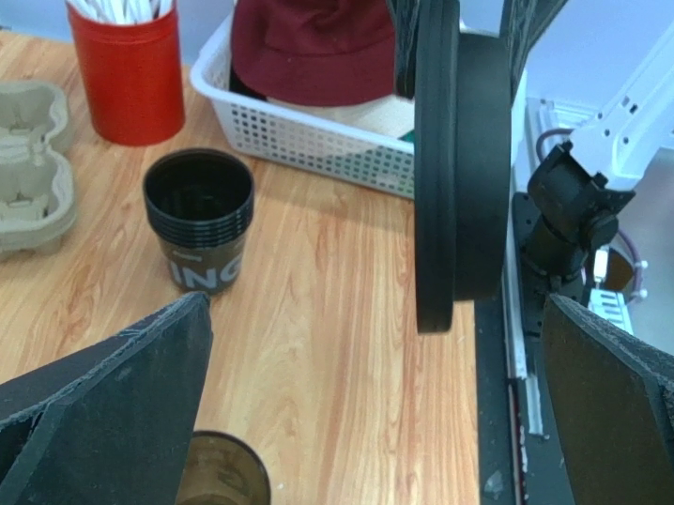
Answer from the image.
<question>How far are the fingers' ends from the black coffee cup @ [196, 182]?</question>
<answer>Roughly 42.7cm.</answer>
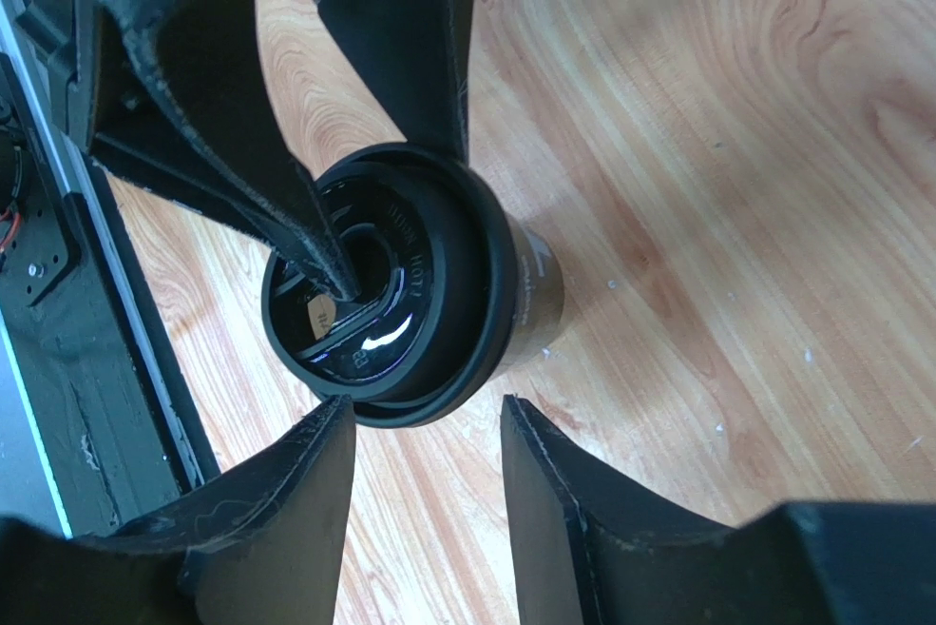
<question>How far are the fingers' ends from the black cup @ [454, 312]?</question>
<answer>Roughly 3.1cm.</answer>
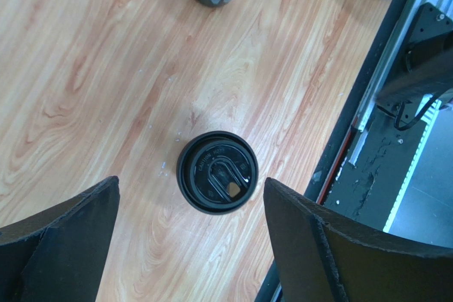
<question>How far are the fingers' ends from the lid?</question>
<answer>Roughly 13.6cm.</answer>
